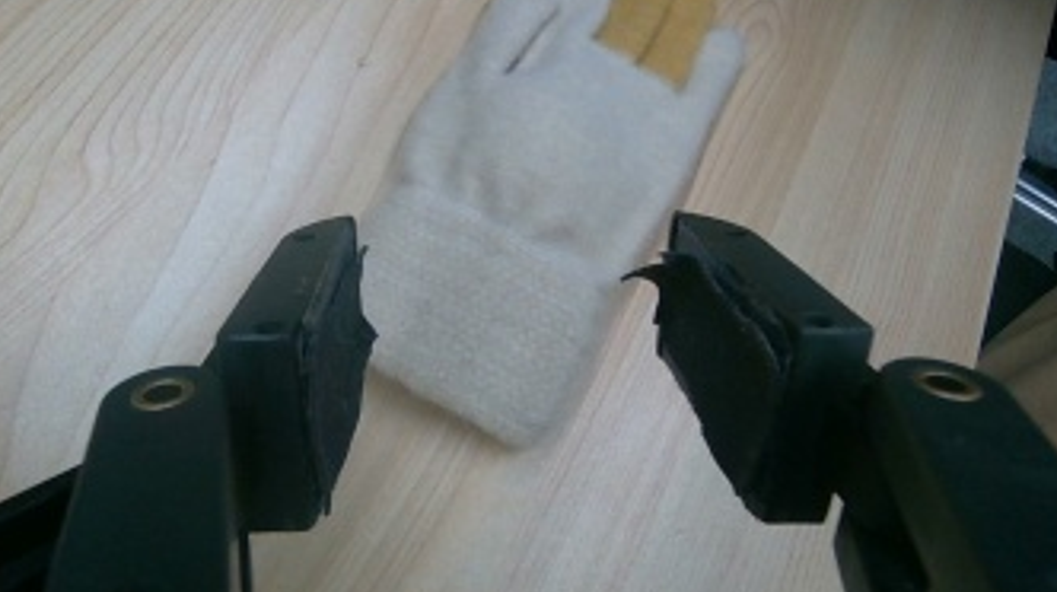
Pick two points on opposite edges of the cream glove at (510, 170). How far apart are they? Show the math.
Real size ≈ 8.5 cm
Edge pixels: (411, 120), (650, 241)
Size in the image = √((650 - 411)² + (241 - 120)²) = 268 px
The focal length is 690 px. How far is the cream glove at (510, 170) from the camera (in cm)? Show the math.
Depth = focal length × real size / size in the image = 690 × 8.5 / 268 = 21.9 cm
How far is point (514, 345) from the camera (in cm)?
19.0
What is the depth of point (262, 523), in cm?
8.3
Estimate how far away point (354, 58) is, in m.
0.240
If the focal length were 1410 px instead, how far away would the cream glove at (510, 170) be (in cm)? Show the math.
Depth = focal length × real size / size in the image = 1410 × 8.5 / 268 = 44.7 cm
